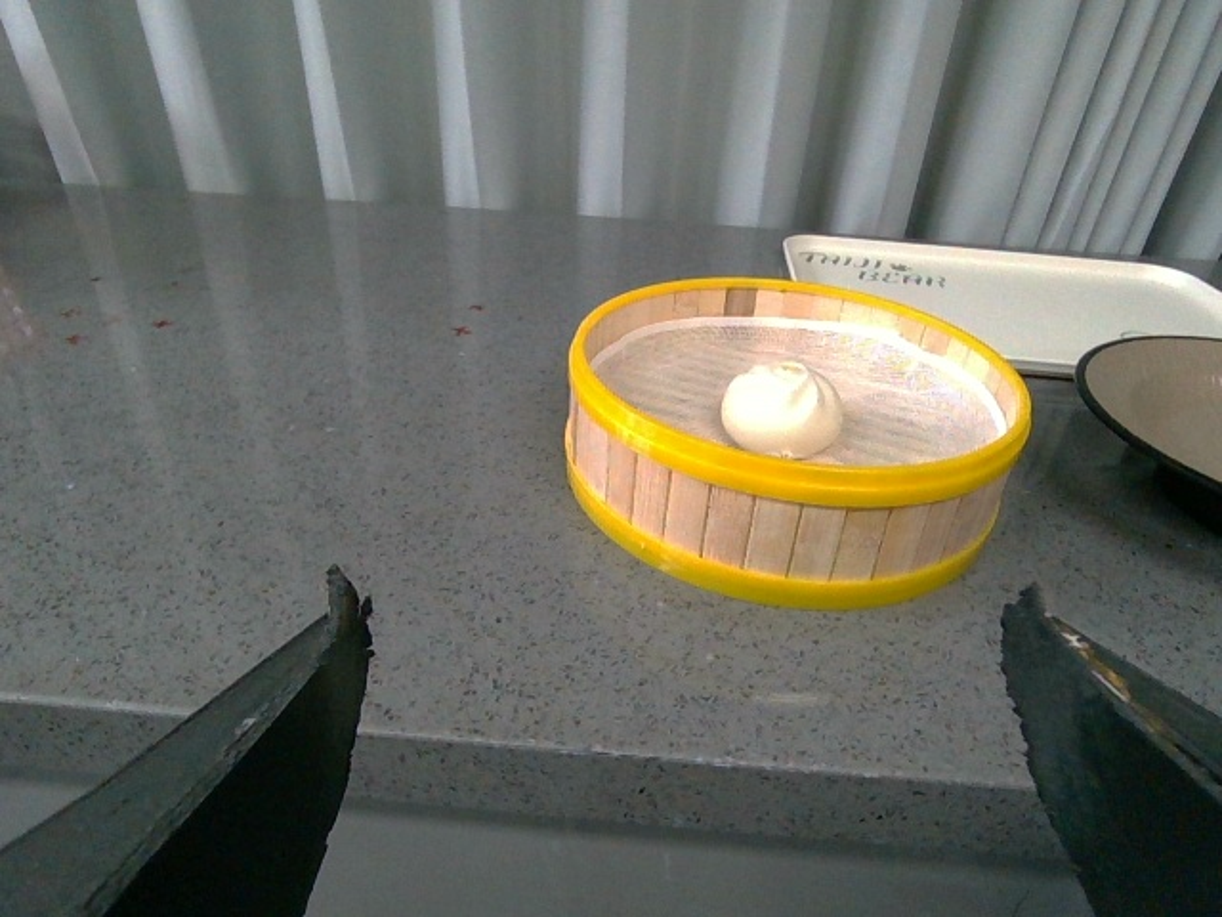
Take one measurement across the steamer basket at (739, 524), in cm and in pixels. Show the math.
True size ≈ 18.7 cm
Edges: (569, 416), (1009, 471)
Size in pixels = √((1009 − 569)² + (471 − 416)²) = 443 px
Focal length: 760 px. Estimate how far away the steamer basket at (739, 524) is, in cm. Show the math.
Distance = focal length × true size / size in pixels = 760 × 18.7 / 443 = 32.1 cm
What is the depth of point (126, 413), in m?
0.423
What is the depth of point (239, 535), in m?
0.338
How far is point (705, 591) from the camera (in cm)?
31.9
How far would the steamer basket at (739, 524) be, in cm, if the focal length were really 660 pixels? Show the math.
Distance = focal length × true size / size in pixels = 660 × 18.7 / 443 = 27.9 cm
